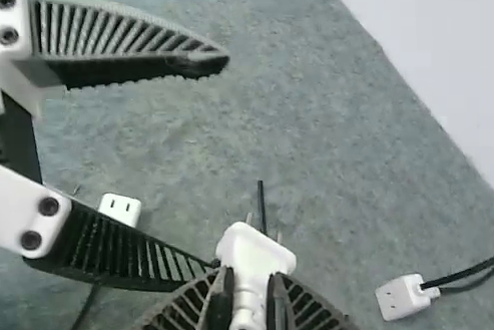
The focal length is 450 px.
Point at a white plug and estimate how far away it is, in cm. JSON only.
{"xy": [401, 296], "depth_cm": 38.1}
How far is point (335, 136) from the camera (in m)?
0.48
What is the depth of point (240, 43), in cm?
50.1
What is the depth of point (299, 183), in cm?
44.3
